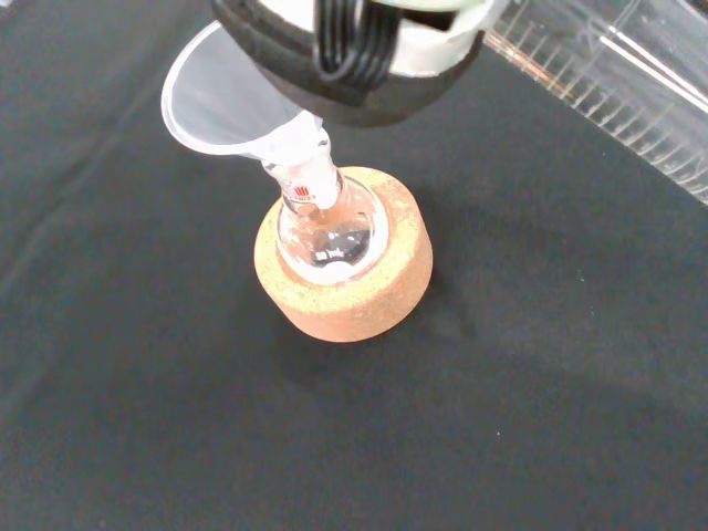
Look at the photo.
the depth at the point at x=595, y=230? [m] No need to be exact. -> Roughly 0.30 m
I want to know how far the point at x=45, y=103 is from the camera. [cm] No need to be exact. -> Roughly 48 cm
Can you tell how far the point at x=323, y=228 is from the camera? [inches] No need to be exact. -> Roughly 11 in
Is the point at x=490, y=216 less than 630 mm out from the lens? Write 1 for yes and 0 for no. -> 1
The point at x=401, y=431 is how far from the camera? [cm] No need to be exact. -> Roughly 28 cm
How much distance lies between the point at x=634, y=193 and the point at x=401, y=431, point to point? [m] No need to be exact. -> Roughly 0.15 m
